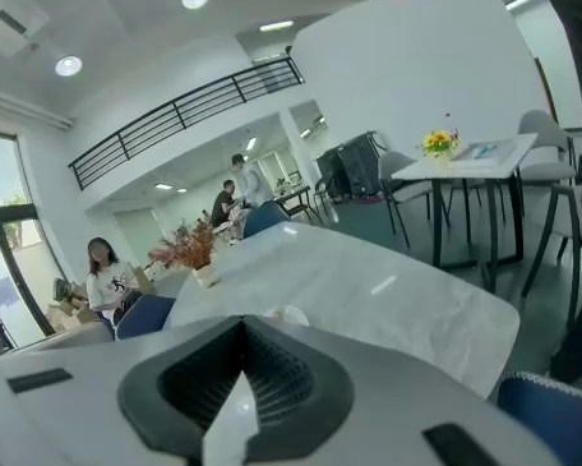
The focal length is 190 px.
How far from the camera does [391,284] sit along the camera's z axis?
15.29 inches

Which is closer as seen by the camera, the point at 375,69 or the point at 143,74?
the point at 375,69

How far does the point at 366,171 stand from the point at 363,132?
3.023 ft

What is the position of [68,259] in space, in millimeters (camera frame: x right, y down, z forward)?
(-4372, 616, 2270)

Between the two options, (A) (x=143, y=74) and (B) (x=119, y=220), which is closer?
(A) (x=143, y=74)

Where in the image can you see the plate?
(287, 315)

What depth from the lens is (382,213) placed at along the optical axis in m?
2.652

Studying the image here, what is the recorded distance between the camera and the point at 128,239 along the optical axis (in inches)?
162.06

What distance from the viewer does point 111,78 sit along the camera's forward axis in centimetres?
253.0

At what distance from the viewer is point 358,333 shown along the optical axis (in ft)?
1.022

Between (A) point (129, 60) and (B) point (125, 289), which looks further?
(A) point (129, 60)

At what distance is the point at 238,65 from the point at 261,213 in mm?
4413

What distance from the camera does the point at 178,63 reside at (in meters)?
3.133

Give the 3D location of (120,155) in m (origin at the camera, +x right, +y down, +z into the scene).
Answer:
(-3.802, -1.810, 3.119)

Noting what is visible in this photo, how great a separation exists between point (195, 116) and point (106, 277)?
3.940 metres

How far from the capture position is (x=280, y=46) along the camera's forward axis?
4.186 m

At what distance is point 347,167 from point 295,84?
256.9 centimetres

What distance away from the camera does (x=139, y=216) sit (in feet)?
15.820
